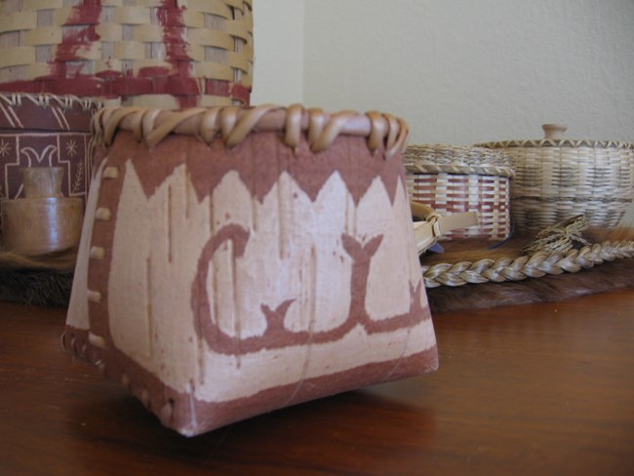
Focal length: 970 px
1. Along the optical axis, what's the offset from the spot at (4, 99) to the spot at (87, 58)? (Unit: centimetres) Reply in plain English.
Along the optical axis, the spot at (87, 58) is offset behind the spot at (4, 99) by 8.0 cm.
2. Work out how far the woven basket at (462, 185) is from the camera's viewpoint. (Unit: centimetres) Reply in plain English.
From the lens, the woven basket at (462, 185) is about 56.2 cm away.
3. Tell me the distance from the camera to the spot at (187, 88). (Unit: centimetres) Reply in plain English.
Measured from the camera, the spot at (187, 88) is 54.2 cm away.
4. Please tell me the depth of the spot at (260, 171) as seen from the camera. (Unit: centimetres) Reply in plain English.
The z-distance from the camera to the spot at (260, 171) is 23.3 cm.
5. dist the woven basket at (462, 185) to the spot at (260, 171)? (Unit: centimetres) Reply in plain English.
Taking depth into account, the woven basket at (462, 185) and the spot at (260, 171) are 34.3 cm apart.
